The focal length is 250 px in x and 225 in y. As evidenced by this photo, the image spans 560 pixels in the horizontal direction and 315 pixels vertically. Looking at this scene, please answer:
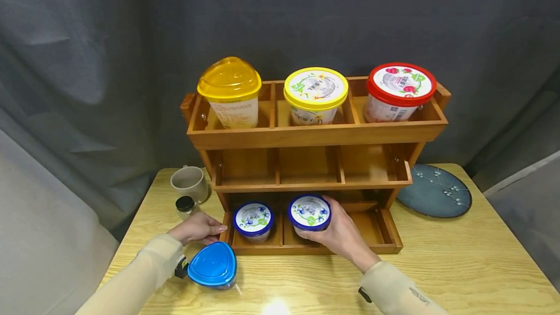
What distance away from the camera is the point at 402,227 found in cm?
63.7

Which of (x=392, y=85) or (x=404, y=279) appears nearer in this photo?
(x=392, y=85)

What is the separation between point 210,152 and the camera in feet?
1.633

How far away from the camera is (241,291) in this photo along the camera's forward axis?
1.815ft

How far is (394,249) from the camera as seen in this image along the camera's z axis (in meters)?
0.568

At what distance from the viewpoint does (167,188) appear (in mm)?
776

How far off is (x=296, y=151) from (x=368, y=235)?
31.9 cm

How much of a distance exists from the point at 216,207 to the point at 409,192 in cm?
57.4

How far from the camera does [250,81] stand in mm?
347

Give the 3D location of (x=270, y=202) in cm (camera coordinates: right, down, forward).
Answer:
(-2.6, 13.2, 66.0)

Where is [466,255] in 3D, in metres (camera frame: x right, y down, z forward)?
(0.435, 0.254, 0.584)

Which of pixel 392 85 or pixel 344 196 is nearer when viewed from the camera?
pixel 392 85

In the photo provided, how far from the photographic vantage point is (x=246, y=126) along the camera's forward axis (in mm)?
418

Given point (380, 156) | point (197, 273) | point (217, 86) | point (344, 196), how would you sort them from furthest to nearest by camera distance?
point (344, 196) > point (380, 156) > point (197, 273) > point (217, 86)

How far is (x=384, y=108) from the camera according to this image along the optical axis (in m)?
0.376

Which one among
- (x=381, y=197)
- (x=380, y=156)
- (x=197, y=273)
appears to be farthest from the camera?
(x=381, y=197)

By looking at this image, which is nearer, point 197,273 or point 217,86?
point 217,86

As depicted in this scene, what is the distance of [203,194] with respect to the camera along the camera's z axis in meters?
0.717

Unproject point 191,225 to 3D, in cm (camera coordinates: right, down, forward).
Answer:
(-19.1, 16.3, 53.1)

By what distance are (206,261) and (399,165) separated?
1.477 feet

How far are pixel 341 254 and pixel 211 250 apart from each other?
25.8 cm

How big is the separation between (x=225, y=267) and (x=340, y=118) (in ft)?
1.277

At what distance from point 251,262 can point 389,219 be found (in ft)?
1.158
